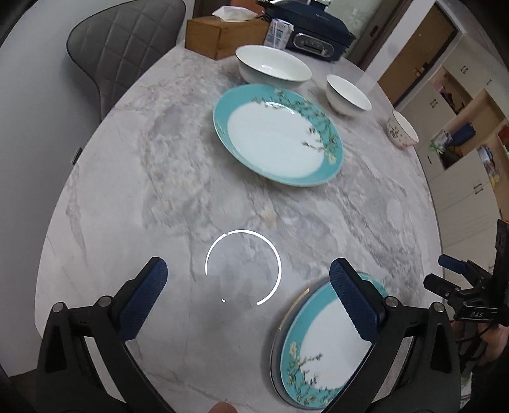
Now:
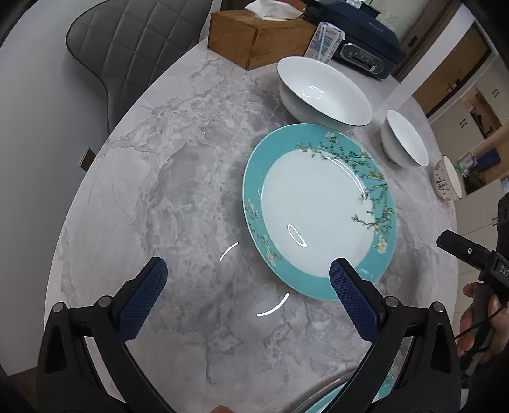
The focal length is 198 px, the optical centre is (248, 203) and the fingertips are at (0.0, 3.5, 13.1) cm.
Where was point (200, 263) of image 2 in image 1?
[184, 169]
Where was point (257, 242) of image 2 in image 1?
[227, 146]
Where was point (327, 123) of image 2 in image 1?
[273, 82]
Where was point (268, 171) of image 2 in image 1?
[231, 112]
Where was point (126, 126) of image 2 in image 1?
[128, 98]
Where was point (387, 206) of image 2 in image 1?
[332, 134]
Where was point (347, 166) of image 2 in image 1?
[295, 112]
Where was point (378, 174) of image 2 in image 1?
[320, 114]
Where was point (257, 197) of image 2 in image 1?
[224, 124]
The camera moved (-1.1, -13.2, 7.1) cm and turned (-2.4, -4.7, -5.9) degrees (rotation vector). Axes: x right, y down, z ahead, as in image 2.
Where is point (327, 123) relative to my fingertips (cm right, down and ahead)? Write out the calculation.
Match in image 1: (273, 82)
Lens distortion: too large to triangulate
Depth ≈ 24.8 cm
Right of the camera ≈ 11.1 cm
Down from the camera ≈ -11.4 cm
Offset = (right, down, depth) - fingertips = (11.1, -11.4, 24.8) - (0.0, 3.5, 13.1) = (11.1, -14.9, 11.7) cm
Is that point where the fingertips would close? no
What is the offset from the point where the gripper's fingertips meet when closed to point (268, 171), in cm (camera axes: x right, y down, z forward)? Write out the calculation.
Match in image 1: (231, 112)
Lens distortion: too large to triangulate
Depth ≈ 24.3 cm
Right of the camera ≈ 2.5 cm
Down from the camera ≈ -4.1 cm
Offset = (right, down, depth) - fingertips = (2.5, -4.1, 24.3) - (0.0, 3.5, 13.1) = (2.5, -7.6, 11.2) cm
Is that point where the fingertips would close? no
